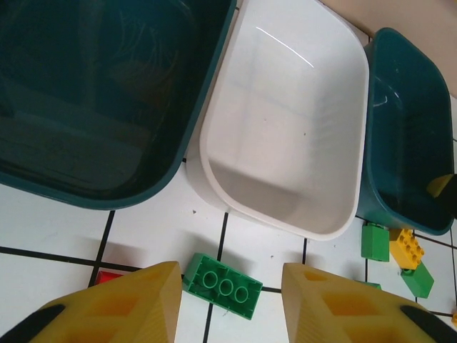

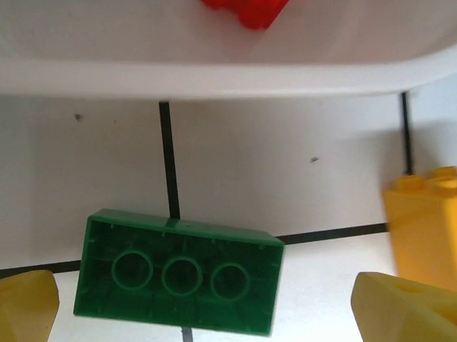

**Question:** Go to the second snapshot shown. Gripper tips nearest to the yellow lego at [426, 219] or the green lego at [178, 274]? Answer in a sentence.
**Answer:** Of the yellow lego at [426, 219] and the green lego at [178, 274], the fingers are closer to the green lego.

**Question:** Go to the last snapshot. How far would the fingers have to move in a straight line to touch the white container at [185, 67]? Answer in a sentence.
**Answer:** The white container at [185, 67] lies roughly 2.5 inches from the fingertips.

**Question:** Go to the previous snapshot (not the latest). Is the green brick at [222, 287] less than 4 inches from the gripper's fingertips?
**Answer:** No.

